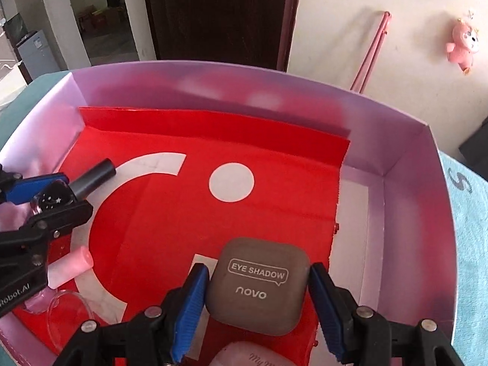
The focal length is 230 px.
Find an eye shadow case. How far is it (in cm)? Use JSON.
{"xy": [259, 289], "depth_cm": 10.5}
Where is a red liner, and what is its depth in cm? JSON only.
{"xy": [276, 159], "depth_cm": 16.8}
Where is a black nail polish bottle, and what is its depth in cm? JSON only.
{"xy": [80, 186], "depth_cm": 13.5}
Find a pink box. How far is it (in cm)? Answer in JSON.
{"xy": [408, 182], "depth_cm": 13.5}
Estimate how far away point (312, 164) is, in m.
0.166
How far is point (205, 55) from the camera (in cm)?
86.0
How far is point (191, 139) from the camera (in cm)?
17.6
